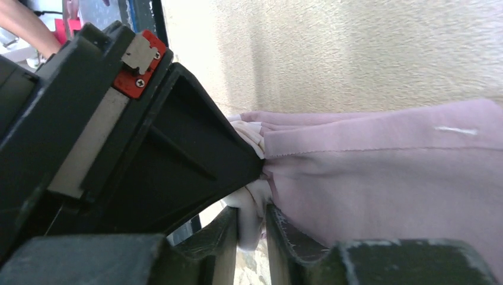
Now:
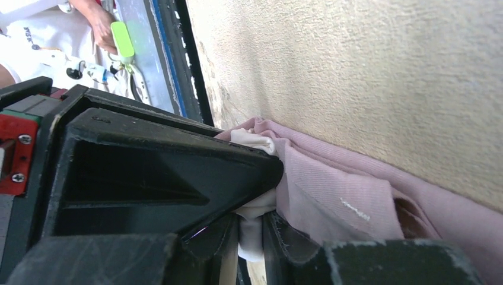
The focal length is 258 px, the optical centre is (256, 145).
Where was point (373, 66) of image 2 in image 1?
[281, 17]
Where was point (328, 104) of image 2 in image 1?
[262, 52]
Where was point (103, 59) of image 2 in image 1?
hidden
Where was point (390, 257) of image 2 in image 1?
on the gripper
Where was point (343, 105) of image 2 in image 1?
[270, 48]
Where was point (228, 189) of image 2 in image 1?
moved
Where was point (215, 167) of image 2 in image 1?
moved
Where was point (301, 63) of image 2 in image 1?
[246, 34]
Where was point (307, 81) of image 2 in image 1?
[250, 44]
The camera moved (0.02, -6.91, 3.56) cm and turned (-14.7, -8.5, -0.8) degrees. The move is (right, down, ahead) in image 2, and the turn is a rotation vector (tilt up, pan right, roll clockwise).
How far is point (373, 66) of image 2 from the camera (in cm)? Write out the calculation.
In image 1: (281, 17)
Lens distortion: small
Without the rotation = (281, 17) rotated by (14.7, 8.5, 0.8) degrees = (332, -85)
Disparity in y = -85 - 66 = -151 px
Pixels from centre = -85 - 145 = -230 px
Depth = (focal length · move down - pixels from centre · move ahead) / disparity = (258 · (-6.91) - (-230) · 3.56) / (-151) = (-1782.78 - (-818.8)) / (-151) = -963.98 / (-151) = 6.4 cm
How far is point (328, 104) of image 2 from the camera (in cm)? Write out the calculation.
In image 1: (262, 52)
Lens distortion: small
Without the rotation = (262, 52) rotated by (14.7, 8.5, 0.8) degrees = (307, -35)
Disparity in y = -35 - 104 = -139 px
Pixels from centre = -35 - 145 = -180 px
Depth = (focal length · move down - pixels from centre · move ahead) / disparity = (258 · (-6.91) - (-180) · 3.56) / (-139) = (-1782.78 - (-640.8)) / (-139) = -1141.98 / (-139) = 8.2 cm
